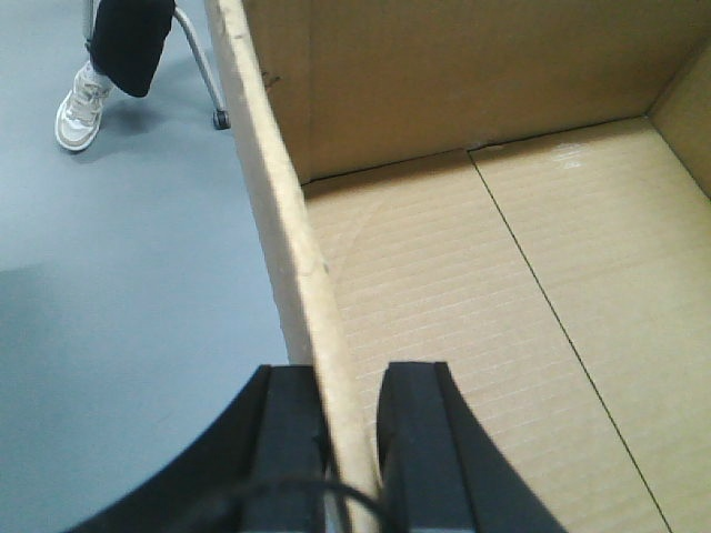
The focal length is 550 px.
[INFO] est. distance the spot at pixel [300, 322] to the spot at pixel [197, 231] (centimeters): 97.9
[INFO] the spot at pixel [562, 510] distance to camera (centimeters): 26.7
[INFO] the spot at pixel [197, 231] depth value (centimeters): 105.5
